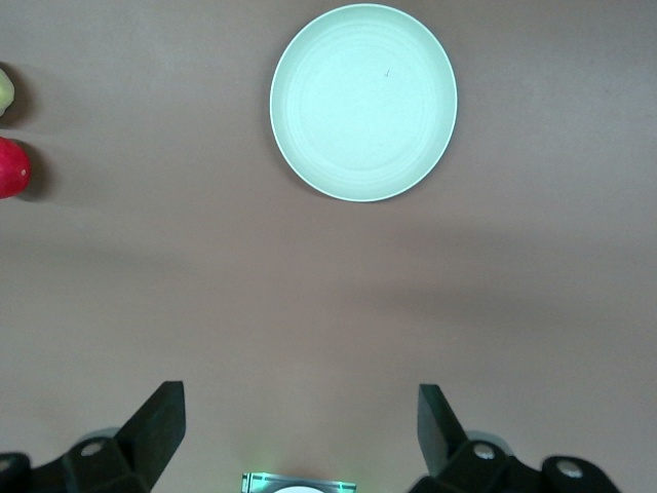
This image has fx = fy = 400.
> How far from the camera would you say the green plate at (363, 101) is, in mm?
493
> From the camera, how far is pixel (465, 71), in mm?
487
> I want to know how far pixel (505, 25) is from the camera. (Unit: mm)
472
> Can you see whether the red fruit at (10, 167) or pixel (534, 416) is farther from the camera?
pixel (534, 416)
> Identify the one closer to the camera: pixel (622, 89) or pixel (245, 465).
pixel (622, 89)
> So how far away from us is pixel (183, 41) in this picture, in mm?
476
